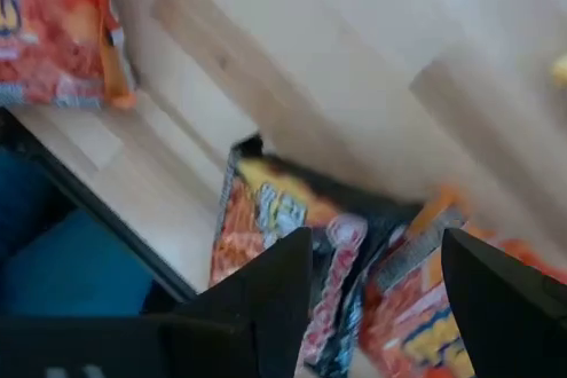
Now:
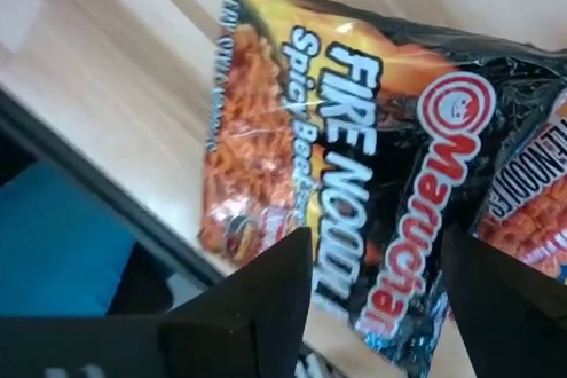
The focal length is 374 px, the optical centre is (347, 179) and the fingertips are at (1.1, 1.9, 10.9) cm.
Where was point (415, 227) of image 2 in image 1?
[328, 297]
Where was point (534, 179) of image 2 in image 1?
[402, 269]
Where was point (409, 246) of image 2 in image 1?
[326, 308]
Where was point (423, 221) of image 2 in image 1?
[331, 294]
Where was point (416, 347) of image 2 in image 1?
[334, 369]
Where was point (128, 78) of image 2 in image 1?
[168, 186]
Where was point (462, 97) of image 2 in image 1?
[349, 228]
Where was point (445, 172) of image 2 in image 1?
[341, 268]
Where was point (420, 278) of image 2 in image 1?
[334, 328]
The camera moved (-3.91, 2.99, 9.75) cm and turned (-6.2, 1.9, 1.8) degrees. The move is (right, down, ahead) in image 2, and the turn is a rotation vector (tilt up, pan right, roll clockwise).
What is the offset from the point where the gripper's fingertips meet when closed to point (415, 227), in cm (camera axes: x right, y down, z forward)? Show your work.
In image 1: (328, 297)
Lens distortion: small
Corrected for the turn = (328, 297) rotated by (6.2, -1.9, -1.8) degrees = (319, 255)
Shift in x = 319 - 415 = -96 px
Pixels from centre = 319 - 347 = -28 px
Depth = (focal length * move right - pixels from centre * move ahead) / shift = (374 * (-3.91) - (-28) * 9.75) / (-96) = (-1462.34 - (-273)) / (-96) = -1189.34 / (-96) = 12.4 cm
Right of the camera = (x - centre x) * depth / focal length = (415 - 347) * 12.4 / 374 = 2.3 cm
Down from the camera = (y - centre y) * depth / focal length = (227 - 179) * 12.4 / 374 = 1.6 cm
Offset = (right, down, depth) - fingertips = (2.3, 1.6, 12.4) - (1.1, 1.9, 10.9) = (1.2, -0.3, 1.5) cm
Would closing now pinch that exact spot? maybe
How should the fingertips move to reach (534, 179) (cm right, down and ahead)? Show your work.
In image 1: (402, 269)
Lens distortion: small
Corrected for the turn = (402, 269) rotated by (6.2, -1.9, -1.8) degrees = (391, 225)
Shift in x = 391 - 534 = -143 px
Pixels from centre = 391 - 347 = 44 px
Depth = (focal length * move right - pixels from centre * move ahead) / shift = (374 * (-3.91) - 44 * 9.75) / (-143) = (-1462.34 - 429) / (-143) = -1891.34 / (-143) = 13.2 cm
Right of the camera = (x - centre x) * depth / focal length = (534 - 347) * 13.2 / 374 = 6.6 cm
Down from the camera = (y - centre y) * depth / focal length = (179 - 179) * 13.2 / 374 = 0.0 cm
Offset = (right, down, depth) - fingertips = (6.6, 0.0, 13.2) - (1.1, 1.9, 10.9) = (5.5, -1.9, 2.3) cm
Would closing now pinch that exact spot? no
